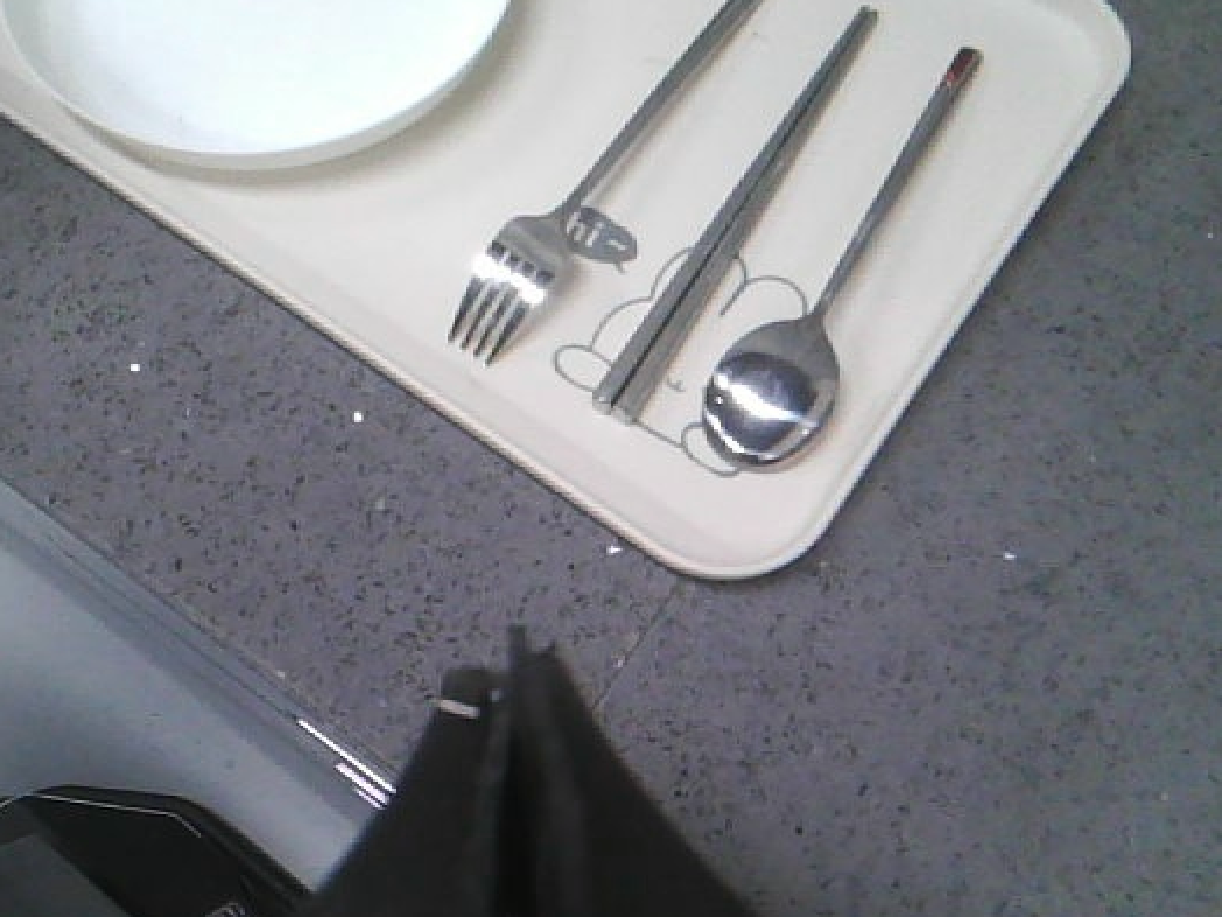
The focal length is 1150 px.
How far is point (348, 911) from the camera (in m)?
0.07
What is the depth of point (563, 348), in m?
0.36
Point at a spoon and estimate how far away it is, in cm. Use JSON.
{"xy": [770, 393], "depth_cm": 35.1}
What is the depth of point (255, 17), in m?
0.42
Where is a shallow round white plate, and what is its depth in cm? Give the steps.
Pixel: (222, 33)
Edge pixels: (12, 36), (490, 36)
Apparent span = 490 - 12 = 478 px
Actual span ~ 16.7 cm
Depth = focal length * actual span / apparent span = 1150 * 16.7 / 478 = 40.2 cm
